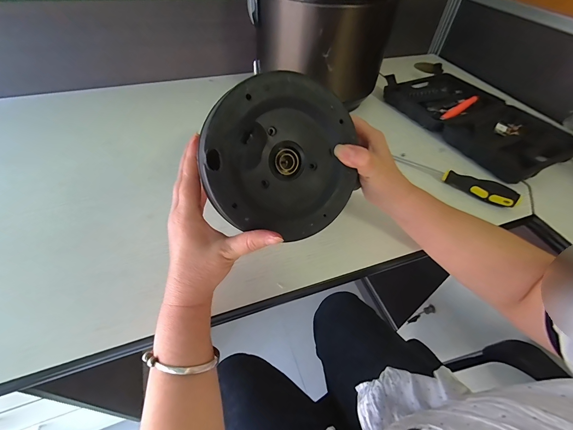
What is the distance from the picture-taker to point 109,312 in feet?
1.00

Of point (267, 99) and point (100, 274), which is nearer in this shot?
point (267, 99)

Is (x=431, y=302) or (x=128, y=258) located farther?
(x=431, y=302)

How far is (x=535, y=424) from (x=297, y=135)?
11.28 inches

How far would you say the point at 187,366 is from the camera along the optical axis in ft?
0.76

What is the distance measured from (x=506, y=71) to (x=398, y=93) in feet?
0.96

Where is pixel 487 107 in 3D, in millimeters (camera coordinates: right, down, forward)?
(426, -228, 588)

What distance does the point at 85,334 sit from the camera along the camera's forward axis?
11.20 inches

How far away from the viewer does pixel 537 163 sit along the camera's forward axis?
0.45 metres

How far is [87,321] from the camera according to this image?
0.968 feet

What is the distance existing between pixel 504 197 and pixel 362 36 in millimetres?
347

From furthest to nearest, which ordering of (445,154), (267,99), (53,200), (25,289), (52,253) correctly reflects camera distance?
(445,154), (53,200), (52,253), (25,289), (267,99)

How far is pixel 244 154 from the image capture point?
0.24m

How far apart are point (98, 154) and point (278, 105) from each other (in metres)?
0.37

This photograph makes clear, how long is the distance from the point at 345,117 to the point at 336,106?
0.01 m

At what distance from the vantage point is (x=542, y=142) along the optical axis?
1.677 feet

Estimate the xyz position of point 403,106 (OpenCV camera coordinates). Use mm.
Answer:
(252, -233, 596)

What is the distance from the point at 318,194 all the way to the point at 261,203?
5.9cm

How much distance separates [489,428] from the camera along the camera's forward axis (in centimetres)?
20.7

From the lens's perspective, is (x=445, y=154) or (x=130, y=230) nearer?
(x=130, y=230)

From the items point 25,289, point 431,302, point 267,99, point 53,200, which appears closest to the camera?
point 267,99

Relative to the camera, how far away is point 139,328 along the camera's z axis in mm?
291

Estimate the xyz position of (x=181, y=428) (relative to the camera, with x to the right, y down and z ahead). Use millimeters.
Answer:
(-79, 161, 210)
